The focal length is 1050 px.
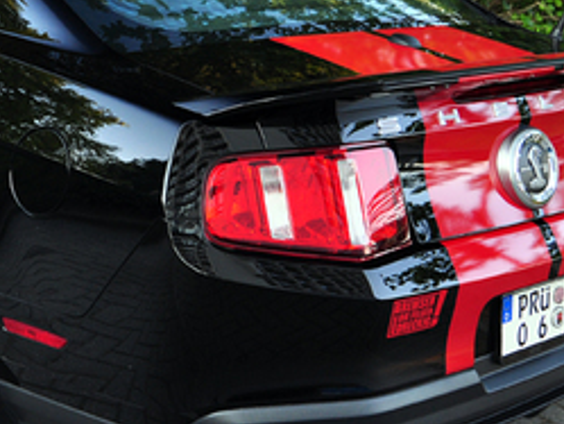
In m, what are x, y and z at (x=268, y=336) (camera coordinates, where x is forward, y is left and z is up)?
(2.20, 0.03, -0.26)

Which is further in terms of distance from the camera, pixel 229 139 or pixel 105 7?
pixel 105 7

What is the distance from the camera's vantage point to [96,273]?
2.32m

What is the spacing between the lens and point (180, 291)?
220cm

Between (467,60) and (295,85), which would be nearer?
(295,85)

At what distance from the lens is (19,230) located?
7.98 ft

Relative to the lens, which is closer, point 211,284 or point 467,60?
point 211,284

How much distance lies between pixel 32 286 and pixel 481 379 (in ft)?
3.45

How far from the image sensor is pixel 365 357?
224 centimetres

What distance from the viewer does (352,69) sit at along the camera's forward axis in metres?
2.44

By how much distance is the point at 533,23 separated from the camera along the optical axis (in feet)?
17.8

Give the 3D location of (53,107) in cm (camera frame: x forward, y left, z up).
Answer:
(238, 53, 24)

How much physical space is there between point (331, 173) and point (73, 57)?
2.27 ft

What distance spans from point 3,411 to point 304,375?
87 centimetres

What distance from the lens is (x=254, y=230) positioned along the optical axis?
7.15 feet

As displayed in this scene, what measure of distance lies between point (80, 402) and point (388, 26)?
1305 millimetres

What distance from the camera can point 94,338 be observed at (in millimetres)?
2361

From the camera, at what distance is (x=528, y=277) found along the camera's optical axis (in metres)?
2.49

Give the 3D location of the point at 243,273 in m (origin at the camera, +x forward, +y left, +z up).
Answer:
(2.18, 0.08, -0.13)

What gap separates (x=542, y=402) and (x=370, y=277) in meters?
0.73

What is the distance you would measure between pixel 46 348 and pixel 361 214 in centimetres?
82
